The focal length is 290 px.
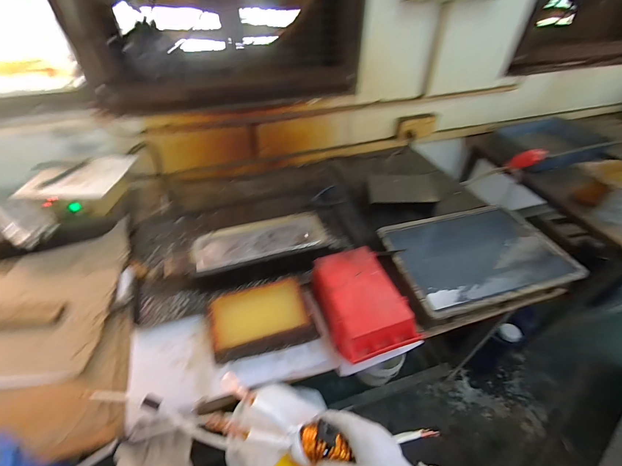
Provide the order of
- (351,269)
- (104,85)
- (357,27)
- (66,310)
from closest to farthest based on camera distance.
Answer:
(351,269) → (66,310) → (104,85) → (357,27)

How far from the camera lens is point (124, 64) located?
888 mm

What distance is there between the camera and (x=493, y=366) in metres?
1.39

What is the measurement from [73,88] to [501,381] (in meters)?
2.04

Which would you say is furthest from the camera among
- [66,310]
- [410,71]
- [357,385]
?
[357,385]

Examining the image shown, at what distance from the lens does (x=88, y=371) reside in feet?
2.02

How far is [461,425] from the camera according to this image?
124.1 centimetres

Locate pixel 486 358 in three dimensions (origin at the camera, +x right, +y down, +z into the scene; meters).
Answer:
(0.848, 0.607, 1.399)

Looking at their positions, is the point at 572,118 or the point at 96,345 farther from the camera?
the point at 572,118

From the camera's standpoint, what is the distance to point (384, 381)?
1225 mm

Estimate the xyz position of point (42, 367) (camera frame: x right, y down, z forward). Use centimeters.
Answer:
(-57.5, 28.9, 62.3)

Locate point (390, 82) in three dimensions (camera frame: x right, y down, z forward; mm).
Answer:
(301, -566, 1110)

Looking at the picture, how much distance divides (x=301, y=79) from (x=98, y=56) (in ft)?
1.96

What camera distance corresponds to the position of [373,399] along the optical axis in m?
1.26

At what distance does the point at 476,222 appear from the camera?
932 mm

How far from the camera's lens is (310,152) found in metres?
1.28

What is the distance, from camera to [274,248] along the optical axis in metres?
0.73

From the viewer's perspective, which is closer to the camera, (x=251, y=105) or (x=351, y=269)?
(x=351, y=269)

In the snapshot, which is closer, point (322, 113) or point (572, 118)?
point (322, 113)

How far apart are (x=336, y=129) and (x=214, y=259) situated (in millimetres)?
810

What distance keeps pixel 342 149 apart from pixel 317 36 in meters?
0.44

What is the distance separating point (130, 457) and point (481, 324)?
1273 millimetres

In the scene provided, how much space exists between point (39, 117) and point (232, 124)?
1.854 ft
